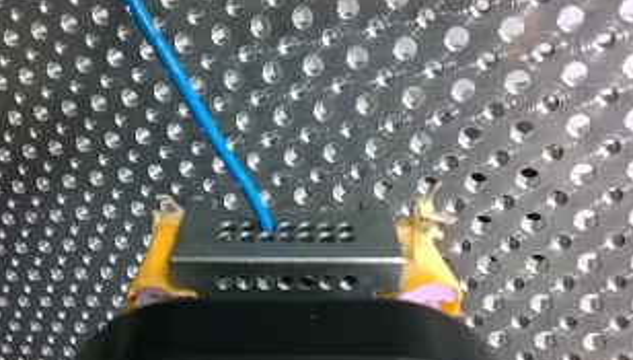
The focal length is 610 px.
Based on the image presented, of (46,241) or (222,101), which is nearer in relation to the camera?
(222,101)

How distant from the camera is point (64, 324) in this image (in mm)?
397

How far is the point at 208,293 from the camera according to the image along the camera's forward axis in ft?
0.374

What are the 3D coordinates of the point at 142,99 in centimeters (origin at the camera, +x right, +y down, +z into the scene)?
(-8.6, -4.0, 30.4)

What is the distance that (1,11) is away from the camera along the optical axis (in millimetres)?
309

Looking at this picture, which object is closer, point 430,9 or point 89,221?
point 430,9

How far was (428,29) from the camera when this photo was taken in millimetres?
247

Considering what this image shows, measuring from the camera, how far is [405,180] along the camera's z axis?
27.6 centimetres

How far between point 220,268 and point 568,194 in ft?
0.617

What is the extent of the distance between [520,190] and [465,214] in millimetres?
26

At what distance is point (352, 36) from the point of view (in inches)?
10.13

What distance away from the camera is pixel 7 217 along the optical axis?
0.375 meters

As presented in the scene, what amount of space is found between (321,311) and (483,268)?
0.694 ft

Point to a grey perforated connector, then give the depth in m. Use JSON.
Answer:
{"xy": [288, 260], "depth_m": 0.109}

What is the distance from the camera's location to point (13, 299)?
404mm

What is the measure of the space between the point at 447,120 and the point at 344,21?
0.059 meters

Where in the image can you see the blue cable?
[181,81]

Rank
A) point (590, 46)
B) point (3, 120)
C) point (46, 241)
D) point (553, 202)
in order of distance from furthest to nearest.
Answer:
1. point (46, 241)
2. point (3, 120)
3. point (553, 202)
4. point (590, 46)

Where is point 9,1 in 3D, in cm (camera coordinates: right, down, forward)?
(-15.4, -8.9, 30.5)
